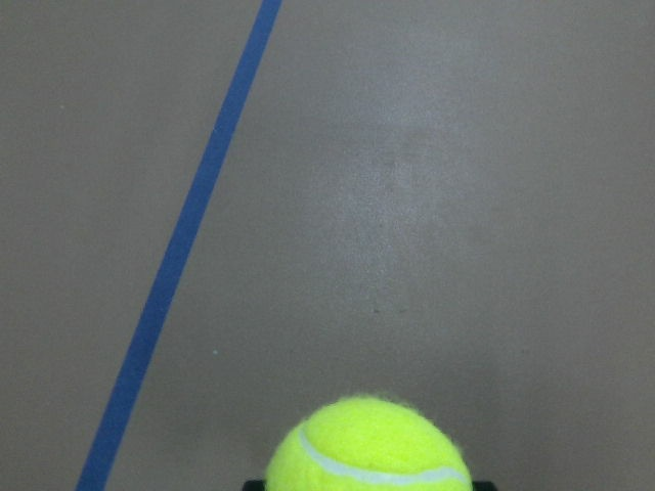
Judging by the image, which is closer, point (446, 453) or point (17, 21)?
point (446, 453)

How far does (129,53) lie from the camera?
269 mm

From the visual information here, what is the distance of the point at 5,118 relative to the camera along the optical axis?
250 mm

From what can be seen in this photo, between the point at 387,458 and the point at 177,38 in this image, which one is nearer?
the point at 387,458

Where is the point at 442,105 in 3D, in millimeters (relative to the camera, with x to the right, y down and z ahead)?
(65, -79, 269)

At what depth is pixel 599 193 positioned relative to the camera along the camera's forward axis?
0.255m

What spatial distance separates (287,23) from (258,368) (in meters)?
0.202

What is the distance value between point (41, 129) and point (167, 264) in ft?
0.342

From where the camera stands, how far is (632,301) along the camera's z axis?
23.4 cm

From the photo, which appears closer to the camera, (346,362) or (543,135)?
(346,362)

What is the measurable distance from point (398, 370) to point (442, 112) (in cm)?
14.6

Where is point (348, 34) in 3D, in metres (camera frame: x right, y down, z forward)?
(0.012, -0.126, 0.283)

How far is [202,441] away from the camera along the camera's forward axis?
0.661 feet

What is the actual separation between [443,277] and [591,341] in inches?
2.97

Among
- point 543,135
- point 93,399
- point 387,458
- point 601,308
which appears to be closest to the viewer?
point 387,458

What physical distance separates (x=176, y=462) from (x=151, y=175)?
13.8 cm

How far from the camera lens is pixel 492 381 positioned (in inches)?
8.54

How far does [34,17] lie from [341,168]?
0.662 ft

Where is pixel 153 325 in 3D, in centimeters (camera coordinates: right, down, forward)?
(-8.0, 3.8, 21.7)

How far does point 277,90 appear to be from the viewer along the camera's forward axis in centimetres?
26.6

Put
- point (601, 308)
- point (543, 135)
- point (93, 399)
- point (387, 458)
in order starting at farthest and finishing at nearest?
1. point (543, 135)
2. point (601, 308)
3. point (93, 399)
4. point (387, 458)

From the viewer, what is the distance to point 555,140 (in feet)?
0.870

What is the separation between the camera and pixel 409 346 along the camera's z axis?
0.723ft
